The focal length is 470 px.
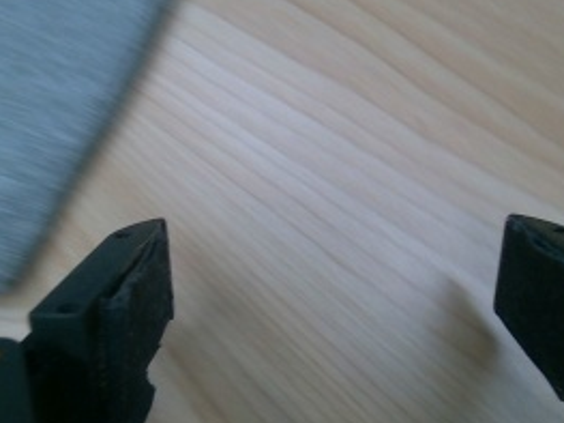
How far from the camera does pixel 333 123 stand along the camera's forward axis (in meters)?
0.131

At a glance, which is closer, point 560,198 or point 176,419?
point 176,419

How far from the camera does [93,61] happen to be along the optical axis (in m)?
0.139

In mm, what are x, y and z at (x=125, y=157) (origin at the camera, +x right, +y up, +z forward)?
(-42, 15, 128)

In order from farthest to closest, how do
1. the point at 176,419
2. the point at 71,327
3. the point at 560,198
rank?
the point at 560,198 → the point at 176,419 → the point at 71,327

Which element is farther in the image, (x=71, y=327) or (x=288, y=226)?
(x=288, y=226)

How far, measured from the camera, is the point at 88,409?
0.212ft

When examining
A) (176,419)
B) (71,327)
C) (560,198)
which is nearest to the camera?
(71,327)

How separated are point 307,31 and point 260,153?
0.157 ft

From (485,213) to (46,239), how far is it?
111 millimetres

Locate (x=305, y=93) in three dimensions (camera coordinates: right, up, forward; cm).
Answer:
(0.7, 3.4, 13.6)

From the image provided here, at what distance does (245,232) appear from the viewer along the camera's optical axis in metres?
0.117

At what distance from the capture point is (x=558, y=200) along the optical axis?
0.391ft

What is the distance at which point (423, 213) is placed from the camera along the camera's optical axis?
0.389 ft

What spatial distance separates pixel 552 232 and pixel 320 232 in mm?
53

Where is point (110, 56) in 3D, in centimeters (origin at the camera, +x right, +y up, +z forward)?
(-5.1, 4.6, 13.9)

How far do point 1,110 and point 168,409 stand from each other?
0.315 ft

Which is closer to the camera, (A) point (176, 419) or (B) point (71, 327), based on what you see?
(B) point (71, 327)

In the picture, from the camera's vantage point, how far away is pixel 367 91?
0.136 metres

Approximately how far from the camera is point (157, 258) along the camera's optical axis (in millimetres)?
84

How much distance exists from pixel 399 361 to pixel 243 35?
4.18 inches

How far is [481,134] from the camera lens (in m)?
0.129
